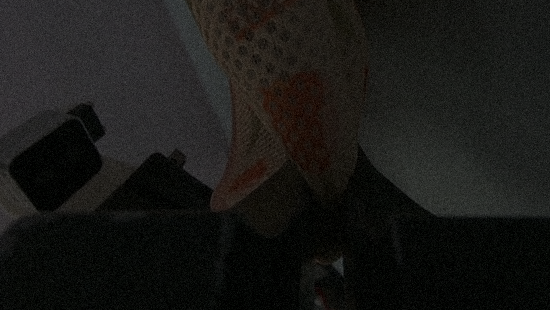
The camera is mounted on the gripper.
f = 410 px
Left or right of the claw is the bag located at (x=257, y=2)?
Left.
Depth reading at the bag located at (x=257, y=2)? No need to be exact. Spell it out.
Nine centimetres.
